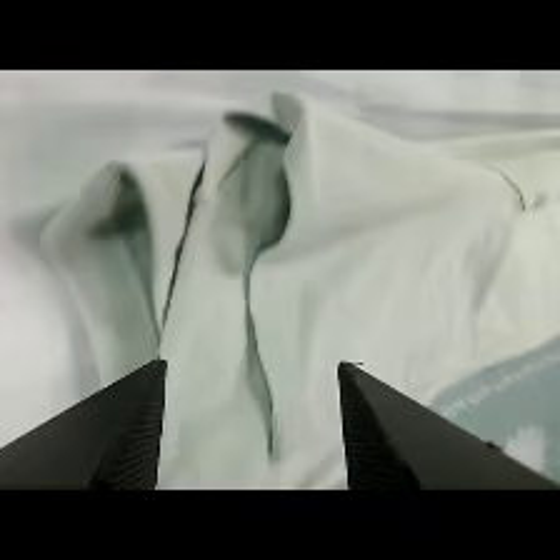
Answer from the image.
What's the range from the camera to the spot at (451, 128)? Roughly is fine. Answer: Somewhere near 34 centimeters.
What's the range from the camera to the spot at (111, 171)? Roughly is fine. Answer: Somewhere near 21 centimeters.
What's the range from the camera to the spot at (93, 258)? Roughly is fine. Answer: Somewhere near 21 centimeters.
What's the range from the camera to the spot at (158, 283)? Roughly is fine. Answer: Somewhere near 23 centimeters.
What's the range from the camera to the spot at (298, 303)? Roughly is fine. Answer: Somewhere near 29 centimeters.
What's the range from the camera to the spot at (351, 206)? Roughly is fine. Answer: Somewhere near 30 centimeters.
